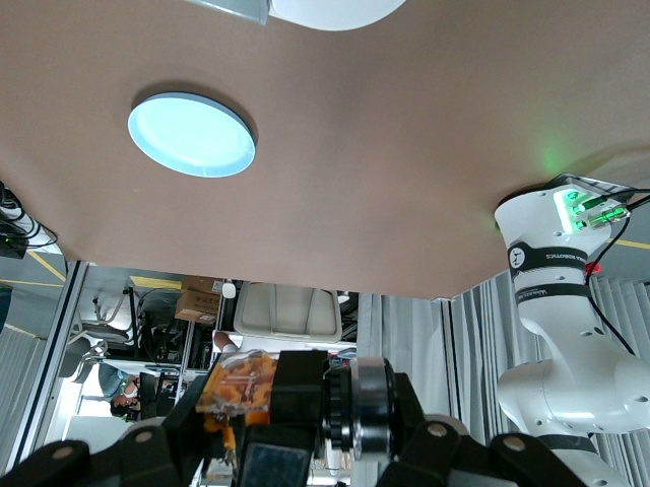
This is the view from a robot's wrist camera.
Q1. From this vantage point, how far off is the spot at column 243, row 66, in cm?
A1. 48.7 cm.

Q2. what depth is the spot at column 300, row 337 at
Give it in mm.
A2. 1620 mm.

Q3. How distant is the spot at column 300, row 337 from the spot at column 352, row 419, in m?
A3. 1.535 m.

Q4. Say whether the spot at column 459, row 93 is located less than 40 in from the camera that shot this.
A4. Yes.

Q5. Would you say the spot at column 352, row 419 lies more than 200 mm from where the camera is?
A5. No.

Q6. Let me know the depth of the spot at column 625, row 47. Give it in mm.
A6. 441 mm.

